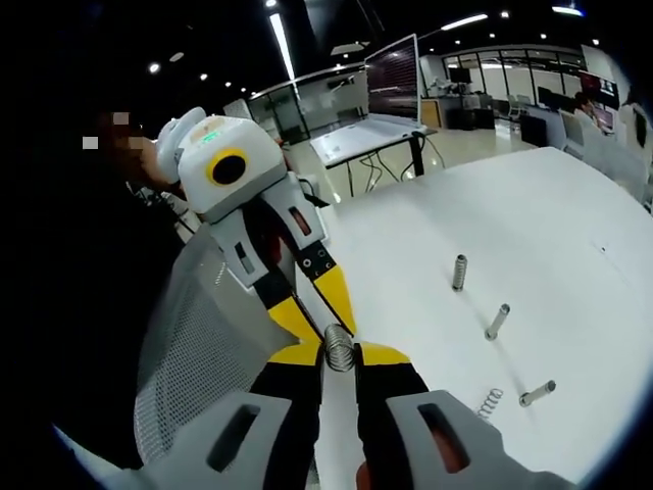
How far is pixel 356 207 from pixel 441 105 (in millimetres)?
4938

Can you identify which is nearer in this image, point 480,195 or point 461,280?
point 461,280

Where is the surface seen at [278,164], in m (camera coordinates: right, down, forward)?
(-0.040, -0.060, 0.142)

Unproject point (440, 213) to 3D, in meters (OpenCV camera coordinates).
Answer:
(0.217, -0.073, 0.402)

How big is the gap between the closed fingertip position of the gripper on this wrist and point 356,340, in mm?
143

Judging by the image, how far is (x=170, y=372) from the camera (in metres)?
0.139

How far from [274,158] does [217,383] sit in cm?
23.5

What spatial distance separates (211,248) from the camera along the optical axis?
0.308 meters

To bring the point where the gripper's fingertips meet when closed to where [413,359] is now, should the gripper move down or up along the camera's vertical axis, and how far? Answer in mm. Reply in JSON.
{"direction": "down", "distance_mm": 64}

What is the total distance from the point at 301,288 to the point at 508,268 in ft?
1.120

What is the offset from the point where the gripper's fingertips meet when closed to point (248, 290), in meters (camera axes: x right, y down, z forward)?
(-0.066, -0.032, 0.020)

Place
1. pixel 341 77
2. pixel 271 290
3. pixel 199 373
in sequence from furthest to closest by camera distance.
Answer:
pixel 341 77, pixel 199 373, pixel 271 290

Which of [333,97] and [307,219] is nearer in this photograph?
[307,219]

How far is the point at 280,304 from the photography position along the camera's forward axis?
0.139m

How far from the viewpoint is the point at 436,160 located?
2.497 metres

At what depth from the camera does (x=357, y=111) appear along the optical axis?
5042 mm

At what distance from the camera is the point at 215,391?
171 millimetres

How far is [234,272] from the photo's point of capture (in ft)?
0.479

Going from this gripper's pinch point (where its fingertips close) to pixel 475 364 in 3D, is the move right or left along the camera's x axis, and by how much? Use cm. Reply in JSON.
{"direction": "right", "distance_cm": 15.3}

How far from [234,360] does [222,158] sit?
0.769ft

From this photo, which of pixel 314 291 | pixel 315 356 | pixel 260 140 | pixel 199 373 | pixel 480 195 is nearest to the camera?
pixel 315 356

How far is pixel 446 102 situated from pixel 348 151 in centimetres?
498.0

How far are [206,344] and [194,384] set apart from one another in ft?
0.190

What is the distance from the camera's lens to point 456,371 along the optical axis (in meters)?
0.182

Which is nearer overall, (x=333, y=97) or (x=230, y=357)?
(x=230, y=357)

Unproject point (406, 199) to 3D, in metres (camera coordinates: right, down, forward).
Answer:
(0.170, -0.118, 0.482)

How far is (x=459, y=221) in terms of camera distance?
0.367 m
